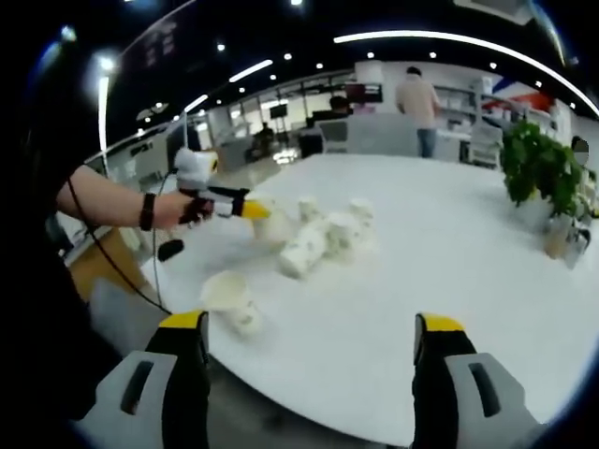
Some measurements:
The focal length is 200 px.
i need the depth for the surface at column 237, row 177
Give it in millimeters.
4142 millimeters

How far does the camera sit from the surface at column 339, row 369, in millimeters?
199 millimeters

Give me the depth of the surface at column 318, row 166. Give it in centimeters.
101.5 centimeters

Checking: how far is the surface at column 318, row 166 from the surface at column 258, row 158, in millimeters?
4386 millimeters

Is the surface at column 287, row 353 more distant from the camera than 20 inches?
no

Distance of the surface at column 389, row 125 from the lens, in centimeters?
99.5 centimeters

